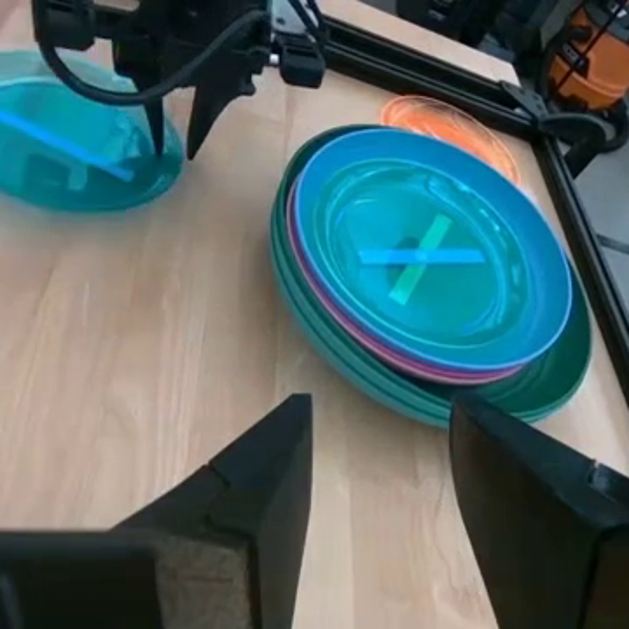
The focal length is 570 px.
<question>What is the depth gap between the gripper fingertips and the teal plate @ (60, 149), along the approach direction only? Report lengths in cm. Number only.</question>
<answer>29.5</answer>
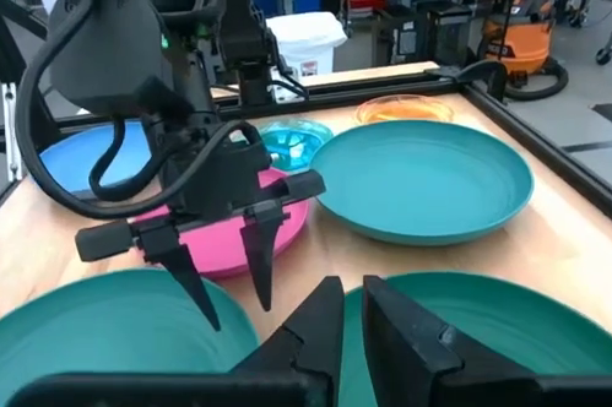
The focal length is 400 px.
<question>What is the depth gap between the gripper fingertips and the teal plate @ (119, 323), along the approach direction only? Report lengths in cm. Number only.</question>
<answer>19.6</answer>
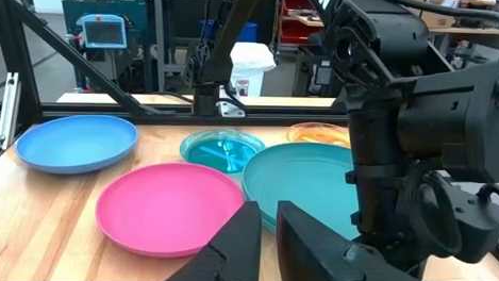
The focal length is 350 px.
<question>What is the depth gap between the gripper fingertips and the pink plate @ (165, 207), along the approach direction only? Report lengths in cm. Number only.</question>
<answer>32.6</answer>
